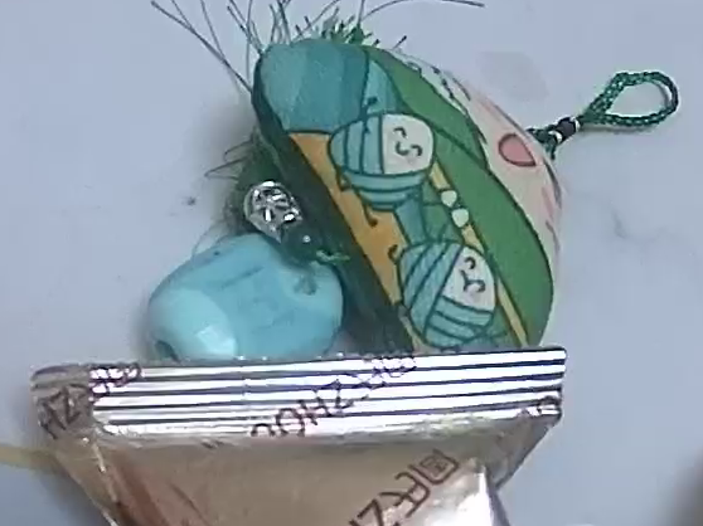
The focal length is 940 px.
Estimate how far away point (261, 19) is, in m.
0.227
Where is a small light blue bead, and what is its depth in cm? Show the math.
Location: (240, 303)
Opposite edges: (150, 299), (341, 295)
Span in the image = sqrt((341 - 150)**2 + (299 - 295)**2) = 191 px
Physical span ~ 3.6 cm
Depth = focal length * physical span / span in the image = 940 * 3.6 / 191 = 17.7 cm
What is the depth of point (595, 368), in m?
0.212
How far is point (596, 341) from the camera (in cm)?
21.5
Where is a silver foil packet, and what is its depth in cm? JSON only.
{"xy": [316, 514], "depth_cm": 14.3}
